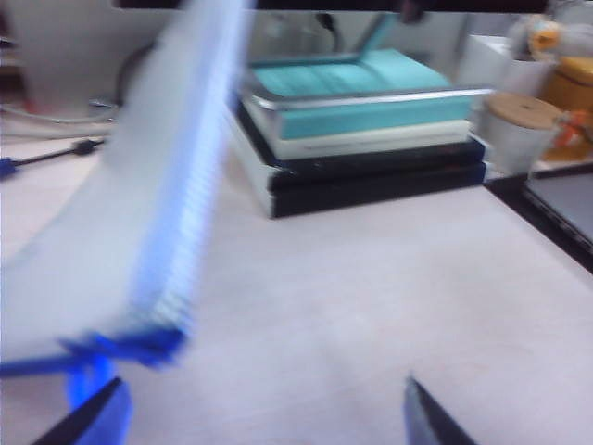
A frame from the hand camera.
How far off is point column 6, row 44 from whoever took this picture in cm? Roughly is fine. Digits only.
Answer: 53
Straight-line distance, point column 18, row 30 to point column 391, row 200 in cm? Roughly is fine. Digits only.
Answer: 47
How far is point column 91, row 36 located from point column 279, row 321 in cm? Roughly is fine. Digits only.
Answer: 42
